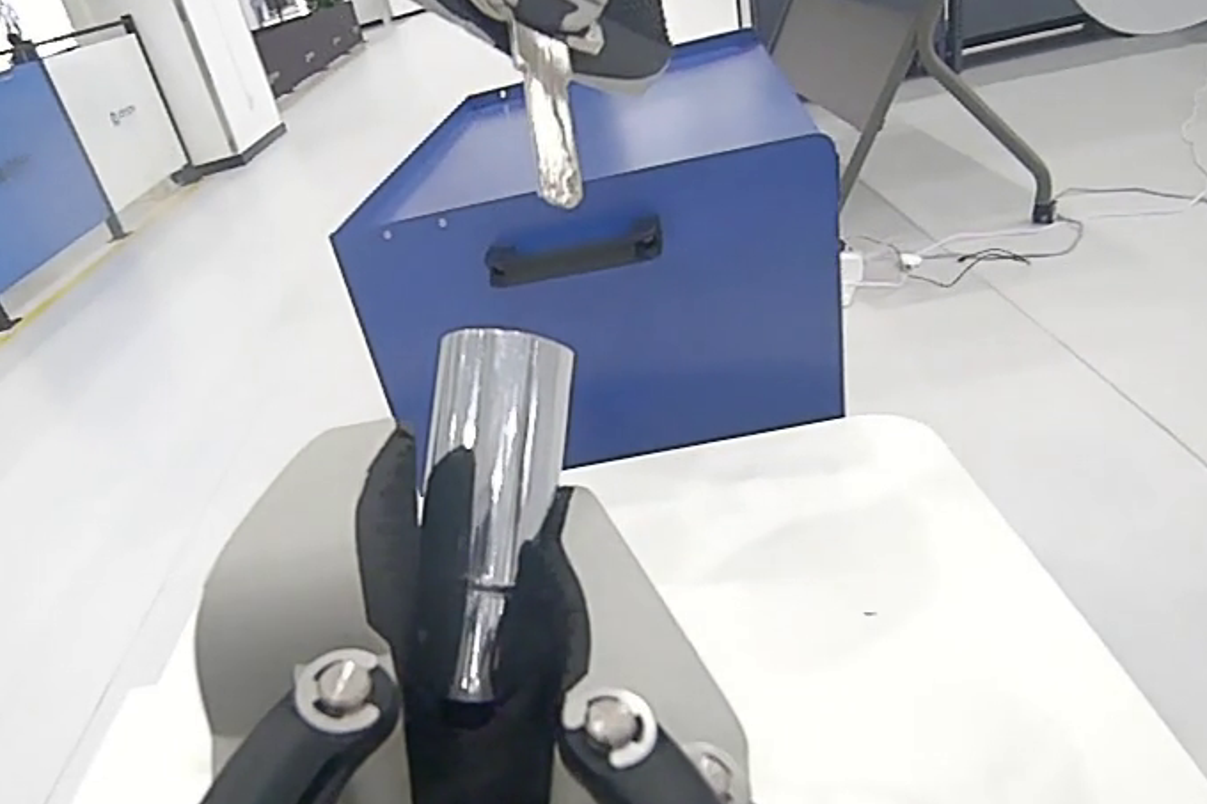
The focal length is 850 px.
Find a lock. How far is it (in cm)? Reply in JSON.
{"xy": [485, 499], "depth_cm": 11.8}
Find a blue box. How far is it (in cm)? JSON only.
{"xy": [607, 274], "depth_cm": 69.2}
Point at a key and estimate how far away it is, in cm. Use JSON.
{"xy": [552, 123], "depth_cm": 14.0}
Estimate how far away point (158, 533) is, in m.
2.061
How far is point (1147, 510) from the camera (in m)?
1.348
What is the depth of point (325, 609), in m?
0.094
